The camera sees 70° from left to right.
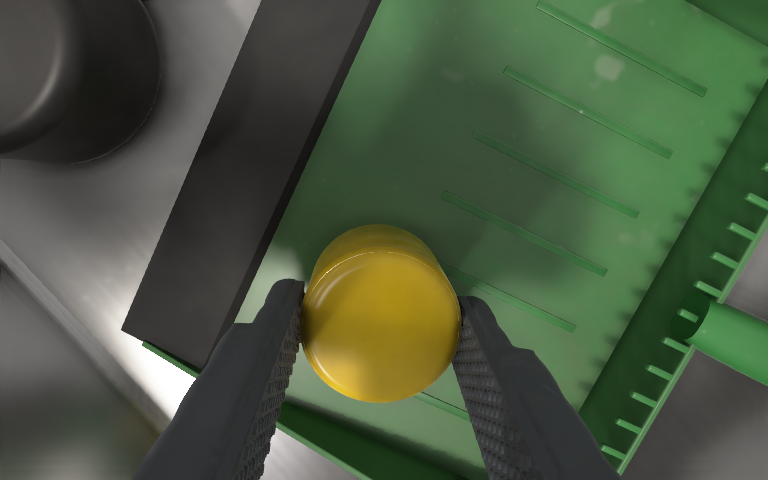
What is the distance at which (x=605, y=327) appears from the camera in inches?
10.23

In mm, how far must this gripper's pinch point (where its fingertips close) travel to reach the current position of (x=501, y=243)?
77

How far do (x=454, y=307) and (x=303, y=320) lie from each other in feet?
0.16

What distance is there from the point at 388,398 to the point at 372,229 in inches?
2.55

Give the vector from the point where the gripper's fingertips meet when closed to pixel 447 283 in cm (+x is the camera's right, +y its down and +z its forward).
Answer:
(2.3, -1.5, -2.4)

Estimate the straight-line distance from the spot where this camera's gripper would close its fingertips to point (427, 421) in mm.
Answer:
85

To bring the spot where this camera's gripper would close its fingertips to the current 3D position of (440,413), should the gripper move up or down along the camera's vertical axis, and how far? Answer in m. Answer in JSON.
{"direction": "down", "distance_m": 0.054}

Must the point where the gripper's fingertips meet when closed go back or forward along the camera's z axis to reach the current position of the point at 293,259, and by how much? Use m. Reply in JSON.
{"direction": "forward", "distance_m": 0.042}

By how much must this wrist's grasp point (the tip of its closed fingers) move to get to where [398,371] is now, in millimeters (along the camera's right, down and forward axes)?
(7, 15, -22)

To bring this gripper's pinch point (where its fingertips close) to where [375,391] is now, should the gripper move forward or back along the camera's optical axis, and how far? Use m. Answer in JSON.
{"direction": "back", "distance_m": 0.021}

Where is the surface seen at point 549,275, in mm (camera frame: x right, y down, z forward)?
(77, 16, 254)

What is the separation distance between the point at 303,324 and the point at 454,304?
5.0 cm

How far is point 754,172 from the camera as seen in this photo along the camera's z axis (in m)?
0.23

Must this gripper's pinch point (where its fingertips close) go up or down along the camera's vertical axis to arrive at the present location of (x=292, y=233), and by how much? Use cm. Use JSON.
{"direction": "up", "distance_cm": 3.2}

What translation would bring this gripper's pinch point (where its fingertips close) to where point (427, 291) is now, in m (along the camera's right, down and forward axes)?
(0.016, -0.012, -0.026)

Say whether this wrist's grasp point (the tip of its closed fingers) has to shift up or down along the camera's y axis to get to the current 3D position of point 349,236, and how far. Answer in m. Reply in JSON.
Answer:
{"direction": "up", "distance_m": 0.031}

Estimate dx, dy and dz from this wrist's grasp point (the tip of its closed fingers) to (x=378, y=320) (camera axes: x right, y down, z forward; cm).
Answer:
(0.0, -0.3, -2.5)

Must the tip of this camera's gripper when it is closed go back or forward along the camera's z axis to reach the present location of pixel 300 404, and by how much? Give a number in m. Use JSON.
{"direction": "forward", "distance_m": 0.054}

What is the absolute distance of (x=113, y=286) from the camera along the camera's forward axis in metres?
0.25

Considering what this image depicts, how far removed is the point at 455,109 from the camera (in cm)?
24.0
